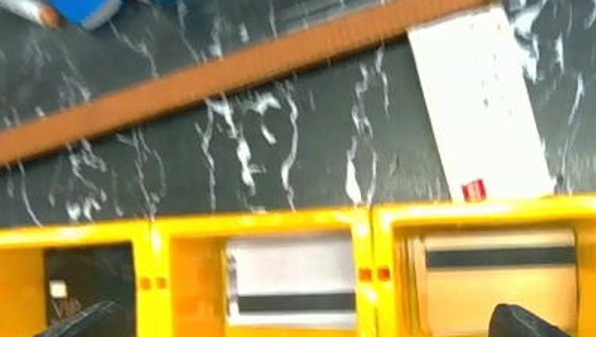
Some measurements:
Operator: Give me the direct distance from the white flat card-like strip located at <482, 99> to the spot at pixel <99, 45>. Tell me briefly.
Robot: approx 264 mm
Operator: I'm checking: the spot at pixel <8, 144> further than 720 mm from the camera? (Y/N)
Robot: N
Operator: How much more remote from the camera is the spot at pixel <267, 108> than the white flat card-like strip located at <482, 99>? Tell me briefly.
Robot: 68 mm farther.
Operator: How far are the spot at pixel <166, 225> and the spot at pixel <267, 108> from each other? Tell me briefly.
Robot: It's about 116 mm.
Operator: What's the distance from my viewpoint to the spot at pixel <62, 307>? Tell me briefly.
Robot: 430 mm or so.
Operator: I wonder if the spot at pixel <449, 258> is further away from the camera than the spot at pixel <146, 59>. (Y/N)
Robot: N
